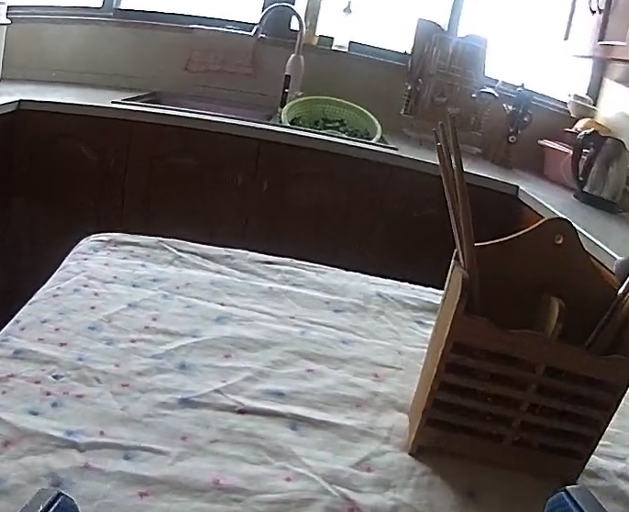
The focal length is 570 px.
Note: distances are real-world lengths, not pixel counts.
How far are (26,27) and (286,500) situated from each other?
2.17m

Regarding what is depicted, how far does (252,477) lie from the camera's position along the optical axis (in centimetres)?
33.4

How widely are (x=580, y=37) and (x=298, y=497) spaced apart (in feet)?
6.46

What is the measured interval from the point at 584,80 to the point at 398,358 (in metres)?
2.06

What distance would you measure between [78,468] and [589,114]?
7.296ft

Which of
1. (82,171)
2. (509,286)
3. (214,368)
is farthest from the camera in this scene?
(82,171)

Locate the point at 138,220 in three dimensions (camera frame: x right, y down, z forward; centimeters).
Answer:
(-48.8, -10.6, 153.2)

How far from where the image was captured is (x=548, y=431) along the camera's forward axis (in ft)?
1.23

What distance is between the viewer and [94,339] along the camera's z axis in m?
0.45

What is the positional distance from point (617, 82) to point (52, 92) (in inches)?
81.30

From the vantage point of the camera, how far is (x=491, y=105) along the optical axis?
180.0 cm

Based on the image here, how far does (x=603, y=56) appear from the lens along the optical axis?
1585 millimetres

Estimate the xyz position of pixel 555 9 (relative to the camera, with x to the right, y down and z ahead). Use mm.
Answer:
(943, -1003, 1960)

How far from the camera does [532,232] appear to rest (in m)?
0.40

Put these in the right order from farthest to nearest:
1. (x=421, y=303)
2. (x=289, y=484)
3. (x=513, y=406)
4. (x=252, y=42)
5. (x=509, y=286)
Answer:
1. (x=252, y=42)
2. (x=421, y=303)
3. (x=509, y=286)
4. (x=513, y=406)
5. (x=289, y=484)

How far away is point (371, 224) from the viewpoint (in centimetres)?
154.0

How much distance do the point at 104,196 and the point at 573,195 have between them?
139.7cm

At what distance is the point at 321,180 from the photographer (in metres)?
1.50

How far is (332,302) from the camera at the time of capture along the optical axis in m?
0.61

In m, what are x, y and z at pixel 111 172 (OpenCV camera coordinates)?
(-0.553, -0.240, 1.479)

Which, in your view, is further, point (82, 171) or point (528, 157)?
point (528, 157)

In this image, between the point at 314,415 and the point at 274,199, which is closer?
the point at 314,415

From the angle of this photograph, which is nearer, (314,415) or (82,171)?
(314,415)
